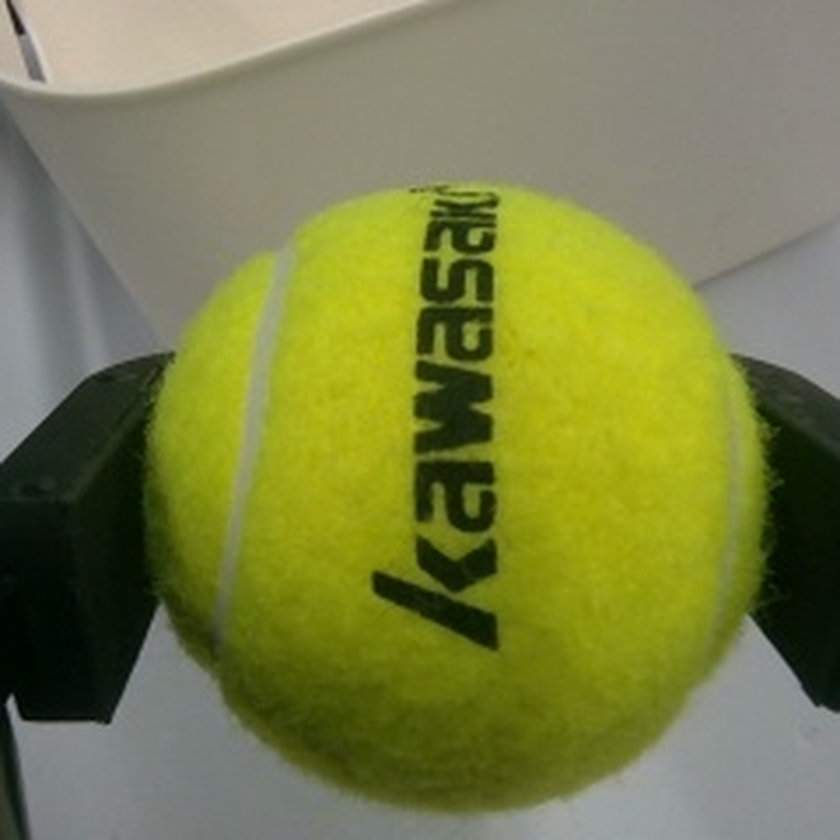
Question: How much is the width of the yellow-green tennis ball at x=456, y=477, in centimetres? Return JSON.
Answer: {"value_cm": 6.0}

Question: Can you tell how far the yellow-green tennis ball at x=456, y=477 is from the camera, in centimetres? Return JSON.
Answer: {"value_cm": 6.5}

